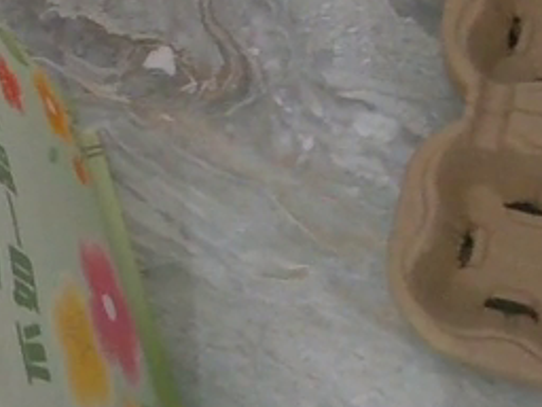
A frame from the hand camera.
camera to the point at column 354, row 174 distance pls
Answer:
The point at column 354, row 174 sits about 46 cm away.
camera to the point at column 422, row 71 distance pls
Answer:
The point at column 422, row 71 sits about 46 cm away.
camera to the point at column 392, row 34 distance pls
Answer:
The point at column 392, row 34 sits about 47 cm away.
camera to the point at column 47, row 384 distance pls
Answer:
The point at column 47, row 384 sits about 27 cm away.
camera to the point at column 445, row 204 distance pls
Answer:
The point at column 445, row 204 sits about 38 cm away.
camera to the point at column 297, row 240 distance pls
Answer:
The point at column 297, row 240 sits about 45 cm away.
